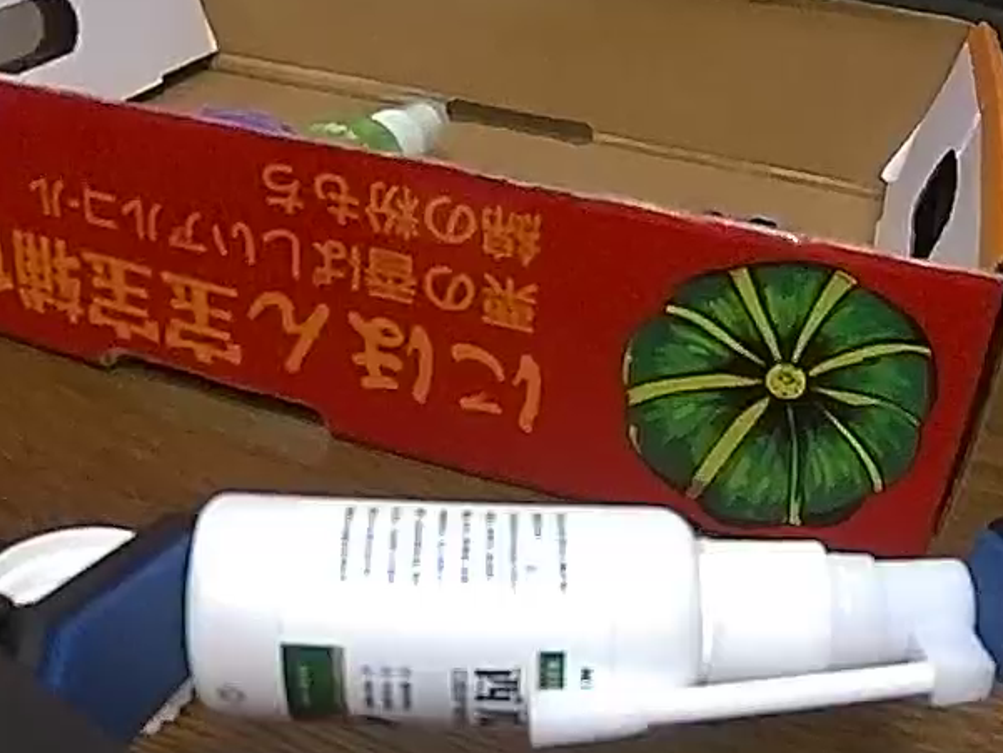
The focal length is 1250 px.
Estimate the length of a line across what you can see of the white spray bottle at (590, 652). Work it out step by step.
Physical size ≈ 2.6 cm
Edge pixels: (588, 742), (595, 506)
Apparent size = √((595 - 588)² + (742 - 506)²) = 236 px
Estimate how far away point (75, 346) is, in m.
0.279
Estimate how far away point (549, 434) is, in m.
0.250
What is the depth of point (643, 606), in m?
0.126
